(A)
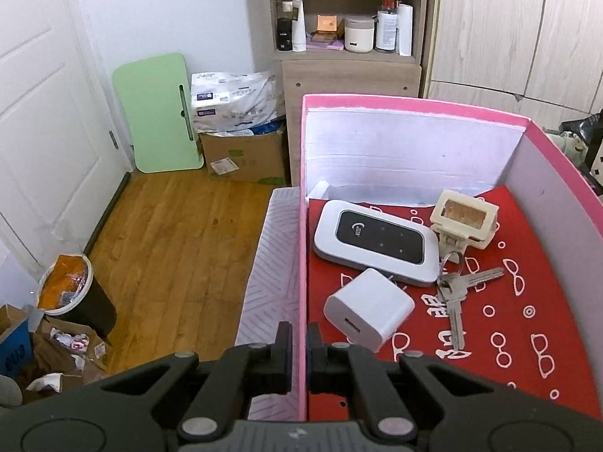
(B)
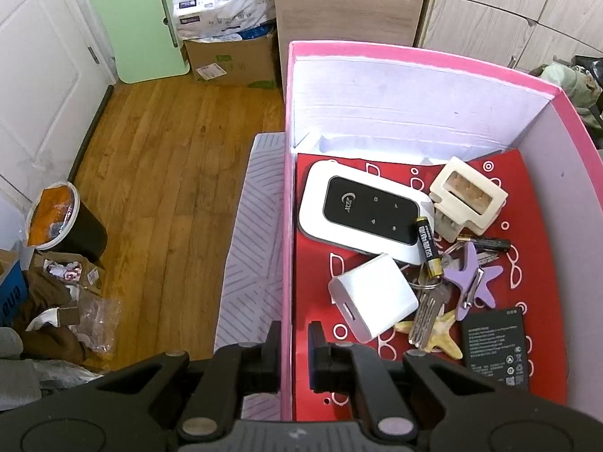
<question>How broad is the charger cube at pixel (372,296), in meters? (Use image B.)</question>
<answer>0.05 metres.</answer>
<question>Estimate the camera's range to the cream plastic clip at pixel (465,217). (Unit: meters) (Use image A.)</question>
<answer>0.24 metres.</answer>
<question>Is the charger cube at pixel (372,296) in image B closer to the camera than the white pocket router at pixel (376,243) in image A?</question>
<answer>Yes.</answer>
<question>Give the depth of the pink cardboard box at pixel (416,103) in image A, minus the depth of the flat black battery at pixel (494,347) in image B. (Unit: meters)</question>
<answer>0.04 metres.</answer>
